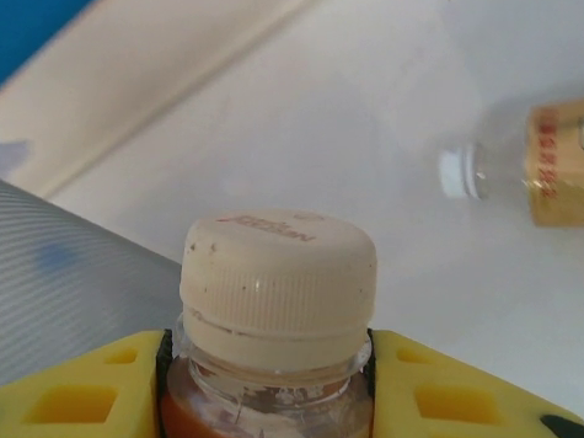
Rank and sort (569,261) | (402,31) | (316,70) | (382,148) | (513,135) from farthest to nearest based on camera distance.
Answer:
(316,70)
(402,31)
(382,148)
(513,135)
(569,261)

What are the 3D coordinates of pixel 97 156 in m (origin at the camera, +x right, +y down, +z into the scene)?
(-0.234, -0.075, 0.564)

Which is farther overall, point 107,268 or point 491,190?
point 491,190

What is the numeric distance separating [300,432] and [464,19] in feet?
1.18

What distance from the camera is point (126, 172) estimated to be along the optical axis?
519 millimetres

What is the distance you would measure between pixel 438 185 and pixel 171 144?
283 millimetres

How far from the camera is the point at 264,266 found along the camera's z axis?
0.07m

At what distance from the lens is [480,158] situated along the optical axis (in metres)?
0.27

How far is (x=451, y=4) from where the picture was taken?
0.37m

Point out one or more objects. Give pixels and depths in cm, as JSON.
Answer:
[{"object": "small brown bottle", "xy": [274, 299], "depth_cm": 7.0}]

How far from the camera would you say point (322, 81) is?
0.41m

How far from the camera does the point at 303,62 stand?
431 mm

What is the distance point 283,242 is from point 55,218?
0.559 ft

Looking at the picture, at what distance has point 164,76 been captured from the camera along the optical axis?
1.679ft

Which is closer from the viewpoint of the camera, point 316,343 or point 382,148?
point 316,343

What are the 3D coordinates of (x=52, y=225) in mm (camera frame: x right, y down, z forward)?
(-103, 3, 201)

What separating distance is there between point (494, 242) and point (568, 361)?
0.235ft

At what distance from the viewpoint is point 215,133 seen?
0.46 meters
